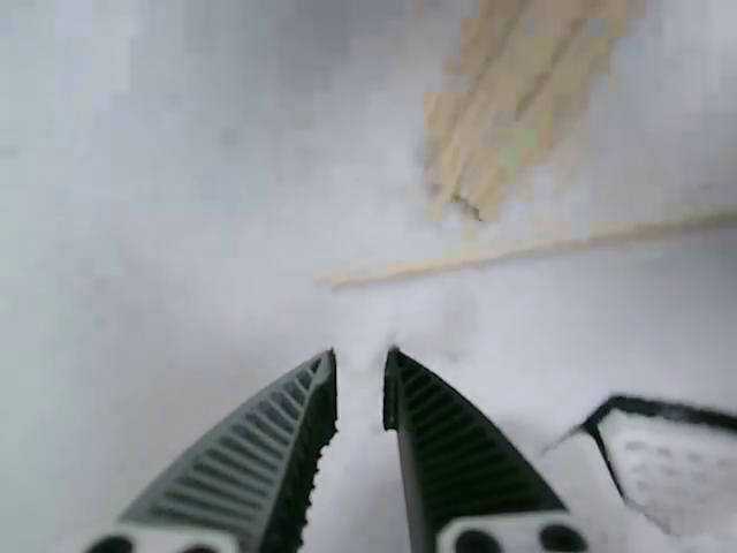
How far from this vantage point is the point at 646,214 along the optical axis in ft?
0.582

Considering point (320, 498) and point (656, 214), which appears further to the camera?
point (320, 498)

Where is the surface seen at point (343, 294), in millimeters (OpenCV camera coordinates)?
(-10, 7, 205)

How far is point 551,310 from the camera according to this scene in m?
0.191

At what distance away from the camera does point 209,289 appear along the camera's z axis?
0.216m

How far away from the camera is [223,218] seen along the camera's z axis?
0.208 m

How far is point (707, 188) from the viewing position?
6.78 inches

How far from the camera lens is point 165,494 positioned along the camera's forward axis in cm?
8.4

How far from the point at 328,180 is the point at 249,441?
12.0cm

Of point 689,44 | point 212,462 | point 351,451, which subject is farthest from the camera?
point 351,451

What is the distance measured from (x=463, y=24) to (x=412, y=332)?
11.1cm

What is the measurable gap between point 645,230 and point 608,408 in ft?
0.218

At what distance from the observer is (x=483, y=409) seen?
0.671ft

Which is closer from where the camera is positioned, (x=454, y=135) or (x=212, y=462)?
(x=212, y=462)

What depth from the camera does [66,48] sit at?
0.683ft

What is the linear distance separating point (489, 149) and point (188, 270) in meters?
0.129

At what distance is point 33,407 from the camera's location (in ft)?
0.808

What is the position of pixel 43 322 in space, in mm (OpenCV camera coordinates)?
(-147, 20, 235)

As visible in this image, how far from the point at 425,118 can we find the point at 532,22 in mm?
45

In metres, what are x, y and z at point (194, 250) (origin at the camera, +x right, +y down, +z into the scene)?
(-0.072, -0.011, 0.213)

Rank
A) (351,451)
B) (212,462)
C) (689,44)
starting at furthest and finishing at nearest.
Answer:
(351,451) > (689,44) > (212,462)

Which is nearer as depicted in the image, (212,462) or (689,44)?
(212,462)

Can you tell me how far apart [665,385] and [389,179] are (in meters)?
0.125
